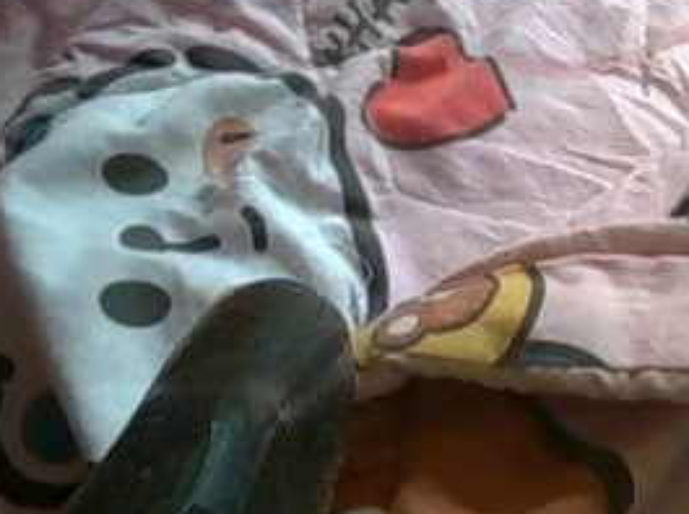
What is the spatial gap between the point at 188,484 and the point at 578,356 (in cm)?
24.3

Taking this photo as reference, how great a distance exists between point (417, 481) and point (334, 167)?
5.73 inches

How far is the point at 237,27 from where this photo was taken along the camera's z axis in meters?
0.460

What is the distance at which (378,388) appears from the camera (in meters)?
0.331

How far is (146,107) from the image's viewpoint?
0.436 m

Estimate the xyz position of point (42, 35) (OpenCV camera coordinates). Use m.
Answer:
(-0.131, -0.098, 0.495)

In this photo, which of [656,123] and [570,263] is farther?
[656,123]

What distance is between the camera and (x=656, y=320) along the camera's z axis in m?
0.303

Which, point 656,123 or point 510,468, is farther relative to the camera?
point 656,123

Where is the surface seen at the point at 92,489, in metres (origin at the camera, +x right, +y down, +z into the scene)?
(-0.016, 0.015, 0.072)

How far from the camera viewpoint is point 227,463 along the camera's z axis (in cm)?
7.1

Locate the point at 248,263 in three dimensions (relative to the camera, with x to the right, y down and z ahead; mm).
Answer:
(-34, 3, 390)

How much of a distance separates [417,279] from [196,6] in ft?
0.535

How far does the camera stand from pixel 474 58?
44.9cm

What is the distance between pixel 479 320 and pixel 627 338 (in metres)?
0.045

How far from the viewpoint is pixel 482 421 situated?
1.052 ft

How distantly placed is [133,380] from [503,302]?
0.130 meters

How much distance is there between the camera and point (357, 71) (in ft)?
1.472

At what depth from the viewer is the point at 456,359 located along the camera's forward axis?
31.0cm

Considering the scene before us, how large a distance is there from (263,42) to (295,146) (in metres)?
0.060
